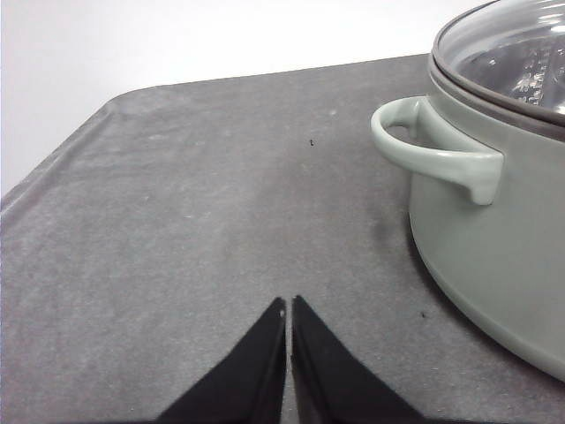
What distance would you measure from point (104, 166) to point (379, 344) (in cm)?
39.7

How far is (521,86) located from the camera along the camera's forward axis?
0.931 ft

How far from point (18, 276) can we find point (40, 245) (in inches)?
1.62

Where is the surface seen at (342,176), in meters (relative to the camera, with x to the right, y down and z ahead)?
(0.049, -0.035, 0.401)

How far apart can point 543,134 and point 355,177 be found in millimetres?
252

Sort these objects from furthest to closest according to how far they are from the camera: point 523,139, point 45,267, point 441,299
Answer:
1. point 45,267
2. point 441,299
3. point 523,139

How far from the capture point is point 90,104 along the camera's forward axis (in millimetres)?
729

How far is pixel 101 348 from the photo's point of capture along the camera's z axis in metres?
0.265

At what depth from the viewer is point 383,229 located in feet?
1.071

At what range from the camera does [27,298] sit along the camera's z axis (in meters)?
0.314

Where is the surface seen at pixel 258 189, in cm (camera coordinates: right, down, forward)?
(-3.6, -2.2, 40.2)

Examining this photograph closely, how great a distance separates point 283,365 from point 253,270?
21.1 cm

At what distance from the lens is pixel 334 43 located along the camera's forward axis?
675mm

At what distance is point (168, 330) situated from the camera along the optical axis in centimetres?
27.1

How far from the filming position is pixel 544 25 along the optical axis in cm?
27.5

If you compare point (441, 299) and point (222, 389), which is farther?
point (441, 299)

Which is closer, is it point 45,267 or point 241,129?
point 45,267

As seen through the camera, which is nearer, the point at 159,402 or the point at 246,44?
the point at 159,402

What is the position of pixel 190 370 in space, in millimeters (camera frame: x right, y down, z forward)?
(-63, 96, 243)

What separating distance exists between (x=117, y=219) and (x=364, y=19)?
499 mm

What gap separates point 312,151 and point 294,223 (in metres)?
0.132

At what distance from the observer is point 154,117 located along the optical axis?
608mm

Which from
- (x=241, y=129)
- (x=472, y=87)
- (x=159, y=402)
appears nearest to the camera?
(x=472, y=87)
